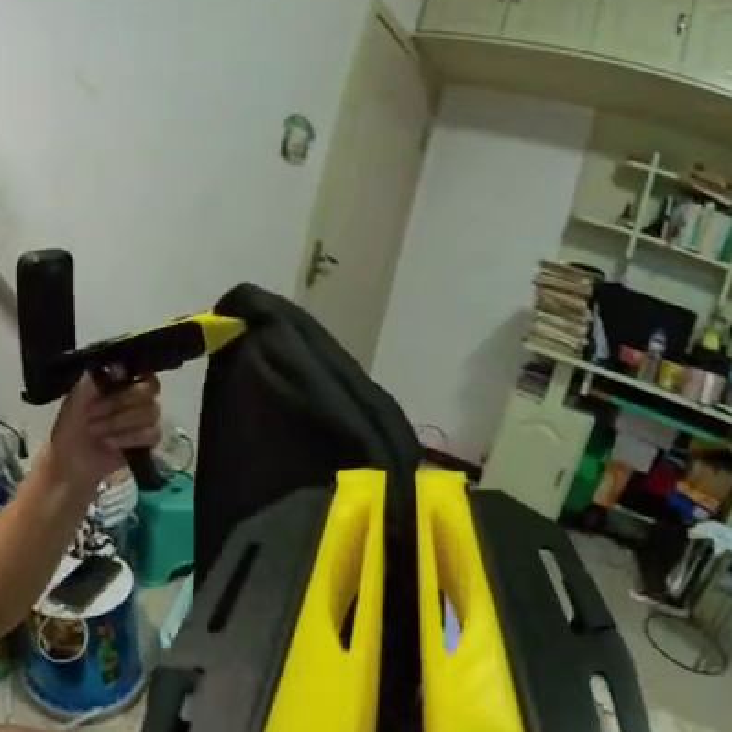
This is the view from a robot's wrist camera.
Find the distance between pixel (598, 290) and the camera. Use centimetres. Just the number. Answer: 319
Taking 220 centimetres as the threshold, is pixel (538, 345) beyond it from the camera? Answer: Yes
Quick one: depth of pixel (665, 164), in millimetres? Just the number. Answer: 3346
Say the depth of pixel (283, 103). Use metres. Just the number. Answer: 2.52
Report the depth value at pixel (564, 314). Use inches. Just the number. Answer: 118
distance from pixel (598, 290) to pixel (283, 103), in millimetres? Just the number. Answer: 2183
